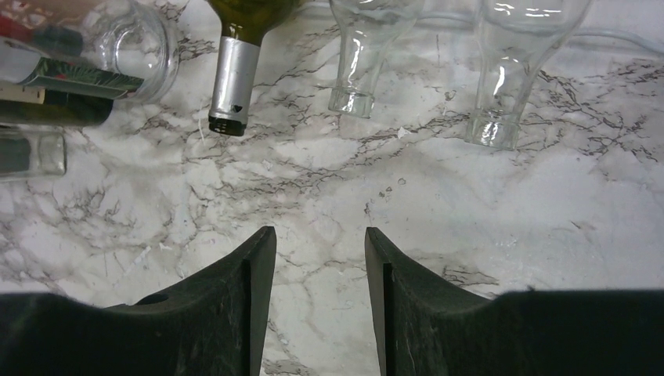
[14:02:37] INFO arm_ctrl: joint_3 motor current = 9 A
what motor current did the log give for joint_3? 9 A
how far the spot near (485, 236) from the spot at (117, 33)
I need it in cm. Answer in JSON. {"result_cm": 40.3}
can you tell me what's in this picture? a black two-fingered gripper is over a white and grey marbled surface, with several clear and green glass items along the top and left.
Camera-wise, the spot at (192, 26) or the spot at (242, 124), which is closer? Answer in JSON. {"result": "spot at (242, 124)"}
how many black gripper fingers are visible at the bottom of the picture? there are two gripper fingers.
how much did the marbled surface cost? i can't tell its price from a photo.
farther from camera: the spot at (275, 197) or the spot near (485, 236)? Answer in JSON. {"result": "spot at (275, 197)"}
